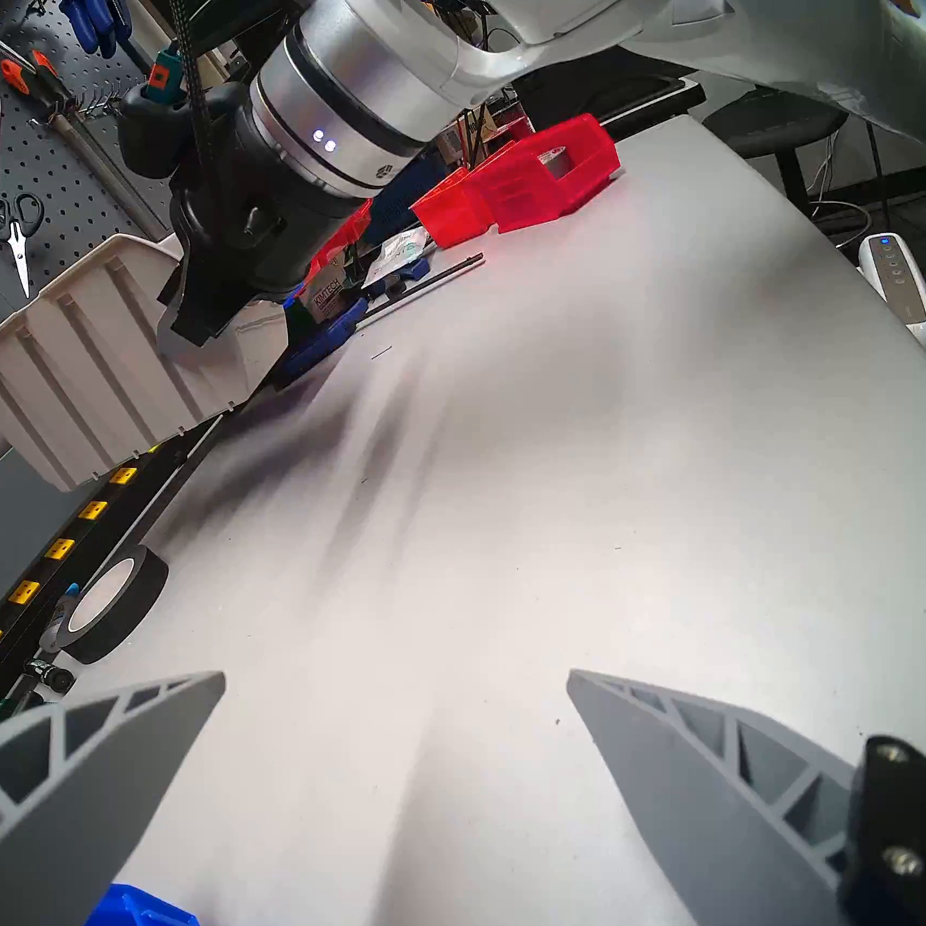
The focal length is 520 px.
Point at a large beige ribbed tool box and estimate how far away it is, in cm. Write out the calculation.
Pixel: (70, 377)
Edge pixels: (57, 277), (186, 429)
Size in pixels = sqrt((186 - 57)**2 + (429 - 277)**2) = 199 px
Physical size ~ 12.6 cm
Depth = focal length * physical size / size in pixels = 520 * 12.6 / 199 = 32.9 cm
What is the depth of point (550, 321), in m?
0.364
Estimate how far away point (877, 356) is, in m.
0.177
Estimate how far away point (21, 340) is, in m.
0.319
